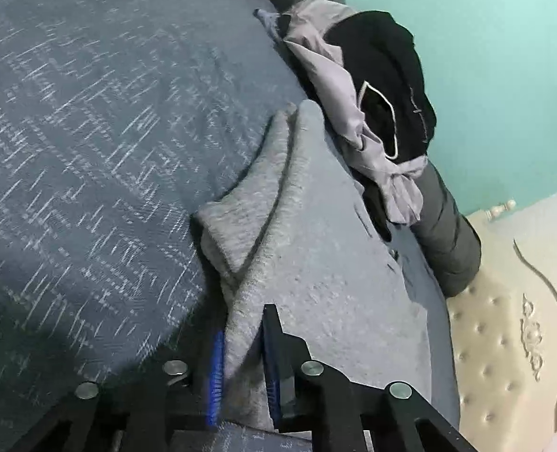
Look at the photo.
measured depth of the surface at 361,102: 46.9 centimetres
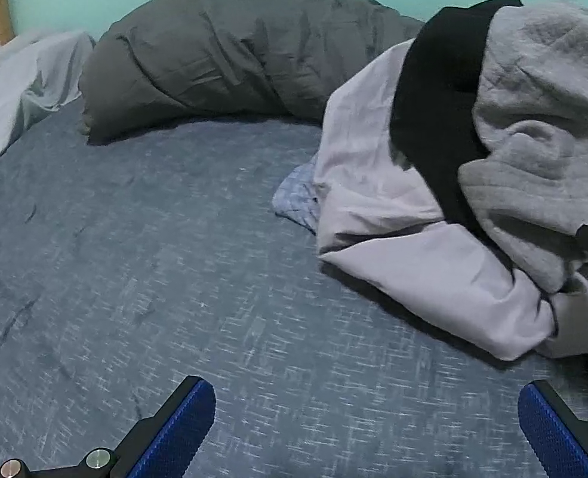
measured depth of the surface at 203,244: 37.7 centimetres
